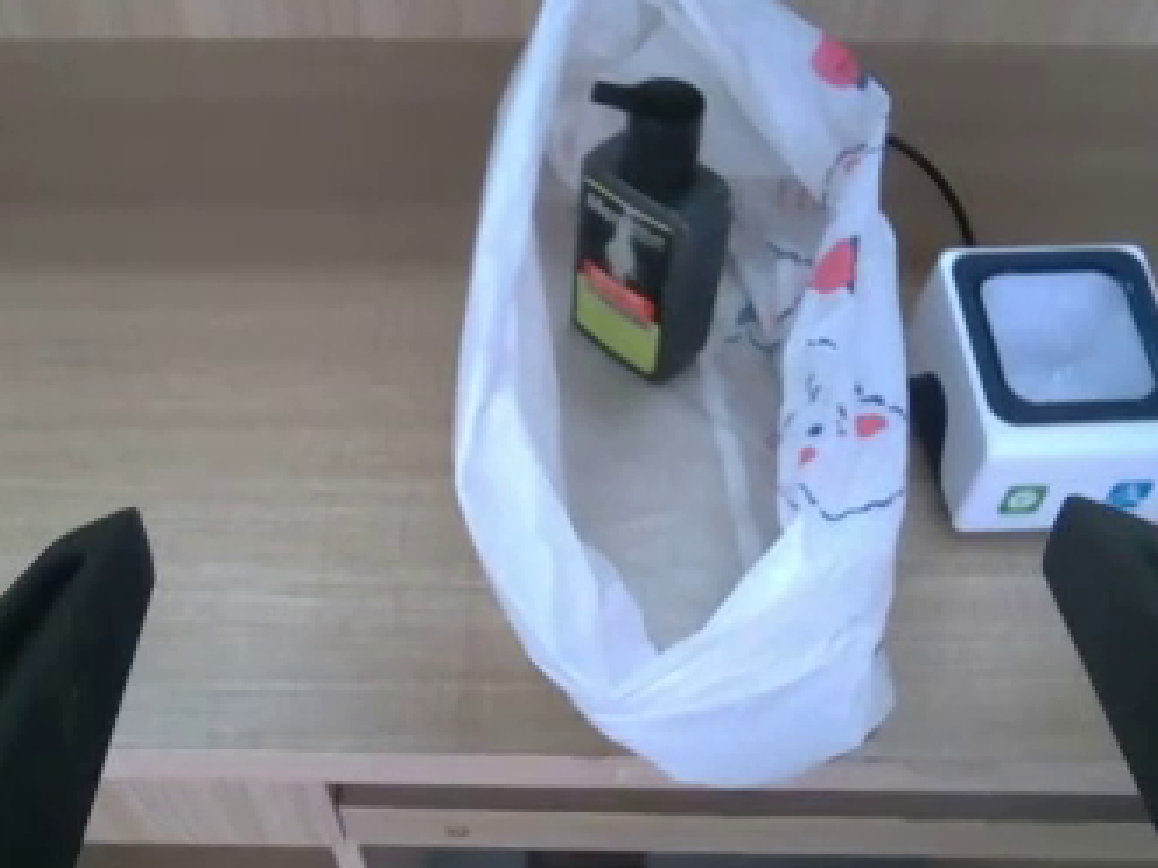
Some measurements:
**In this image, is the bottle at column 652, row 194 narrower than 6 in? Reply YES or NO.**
YES

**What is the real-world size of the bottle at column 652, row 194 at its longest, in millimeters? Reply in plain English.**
At full length, the bottle at column 652, row 194 measures close to 130 mm.

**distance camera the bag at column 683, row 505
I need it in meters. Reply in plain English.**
The bag at column 683, row 505 appears at a camera distance of 0.506 m.

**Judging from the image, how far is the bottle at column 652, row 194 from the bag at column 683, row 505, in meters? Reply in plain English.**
The distance of the bottle at column 652, row 194 from the bag at column 683, row 505 is about 0.132 m.

